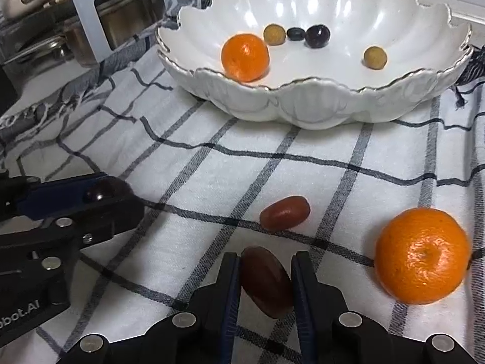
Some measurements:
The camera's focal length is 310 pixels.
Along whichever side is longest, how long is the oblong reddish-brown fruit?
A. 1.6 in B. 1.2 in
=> B.
